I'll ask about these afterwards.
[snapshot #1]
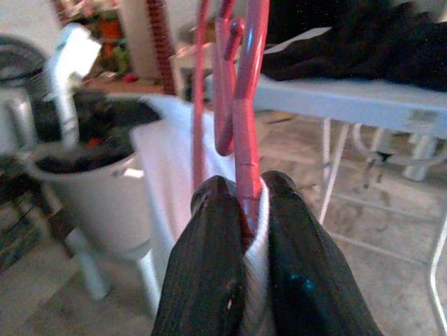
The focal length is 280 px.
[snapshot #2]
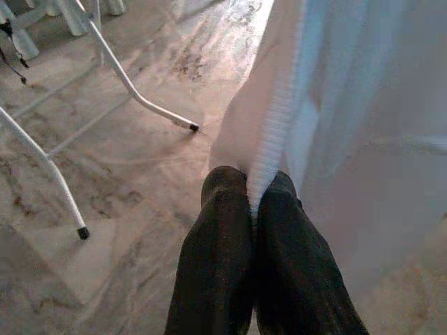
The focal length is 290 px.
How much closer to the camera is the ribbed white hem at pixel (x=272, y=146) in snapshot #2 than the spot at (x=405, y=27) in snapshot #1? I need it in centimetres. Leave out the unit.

40

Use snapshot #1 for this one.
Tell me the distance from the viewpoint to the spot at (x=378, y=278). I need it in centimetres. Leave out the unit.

93

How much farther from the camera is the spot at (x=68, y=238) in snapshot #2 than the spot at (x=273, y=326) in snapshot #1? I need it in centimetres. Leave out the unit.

73

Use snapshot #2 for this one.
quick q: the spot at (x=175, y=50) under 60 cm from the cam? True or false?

False.

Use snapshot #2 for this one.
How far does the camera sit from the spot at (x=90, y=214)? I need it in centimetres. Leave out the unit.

82

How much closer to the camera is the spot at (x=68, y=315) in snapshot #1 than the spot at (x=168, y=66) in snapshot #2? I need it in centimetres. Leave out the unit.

22

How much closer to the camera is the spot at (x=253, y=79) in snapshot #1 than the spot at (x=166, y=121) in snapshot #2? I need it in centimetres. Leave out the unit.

93

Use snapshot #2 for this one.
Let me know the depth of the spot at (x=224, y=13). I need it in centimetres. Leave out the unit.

137

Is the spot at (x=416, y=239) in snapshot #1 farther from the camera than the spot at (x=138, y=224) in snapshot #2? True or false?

True.

